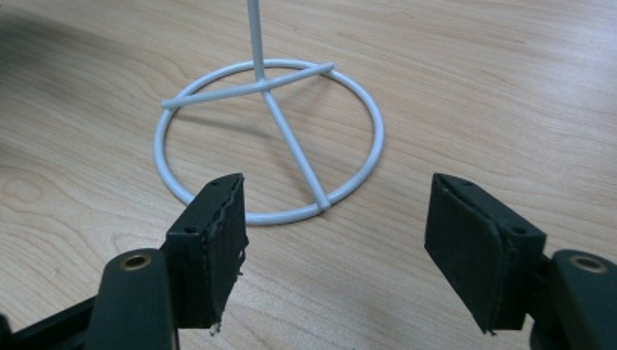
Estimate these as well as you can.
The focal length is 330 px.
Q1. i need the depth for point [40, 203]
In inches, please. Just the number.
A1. 6.6

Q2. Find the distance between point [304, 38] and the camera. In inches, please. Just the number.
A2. 10.5

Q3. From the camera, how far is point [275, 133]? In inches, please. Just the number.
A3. 7.9

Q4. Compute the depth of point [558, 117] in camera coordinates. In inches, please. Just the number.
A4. 8.2

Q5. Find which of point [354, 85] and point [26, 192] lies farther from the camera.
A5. point [354, 85]

